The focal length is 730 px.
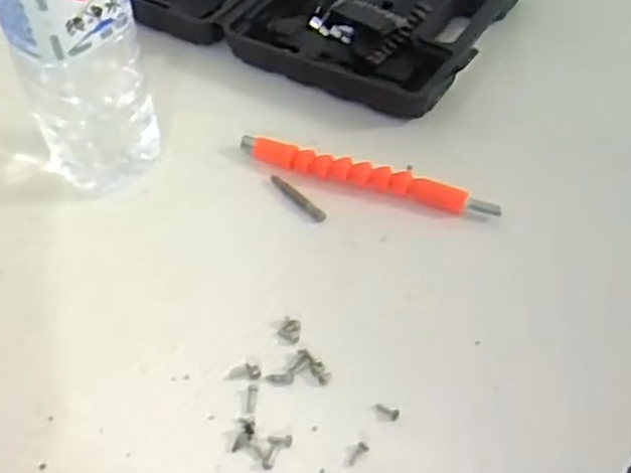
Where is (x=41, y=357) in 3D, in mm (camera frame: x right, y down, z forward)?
(-144, 64, 382)

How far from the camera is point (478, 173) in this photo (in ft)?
1.514

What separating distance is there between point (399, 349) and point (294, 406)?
0.063m

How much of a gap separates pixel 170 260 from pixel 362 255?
11.2cm

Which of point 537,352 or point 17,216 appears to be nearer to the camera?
point 537,352

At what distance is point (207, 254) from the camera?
43.1 centimetres

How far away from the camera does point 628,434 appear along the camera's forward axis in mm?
347

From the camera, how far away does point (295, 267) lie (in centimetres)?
42.1

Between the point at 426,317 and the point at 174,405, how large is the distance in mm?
140

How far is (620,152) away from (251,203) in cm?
23.2

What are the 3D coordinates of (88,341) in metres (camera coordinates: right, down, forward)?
(-0.121, 0.056, 0.389)

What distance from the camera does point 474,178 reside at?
0.460 meters

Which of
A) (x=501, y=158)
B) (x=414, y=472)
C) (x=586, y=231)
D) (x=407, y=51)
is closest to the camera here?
(x=414, y=472)

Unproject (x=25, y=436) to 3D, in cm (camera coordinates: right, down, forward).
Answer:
(-14.2, 9.8, 35.5)

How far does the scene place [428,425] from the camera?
14.00 inches

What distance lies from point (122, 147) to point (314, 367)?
0.616ft

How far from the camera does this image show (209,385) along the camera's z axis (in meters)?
0.372

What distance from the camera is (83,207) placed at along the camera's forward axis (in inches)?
17.84

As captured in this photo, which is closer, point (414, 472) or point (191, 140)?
point (414, 472)

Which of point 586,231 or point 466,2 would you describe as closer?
point 586,231

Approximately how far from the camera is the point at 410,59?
526mm

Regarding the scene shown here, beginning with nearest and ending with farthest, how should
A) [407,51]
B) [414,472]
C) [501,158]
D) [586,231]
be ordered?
[414,472]
[586,231]
[501,158]
[407,51]

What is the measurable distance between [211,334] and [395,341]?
0.098 metres
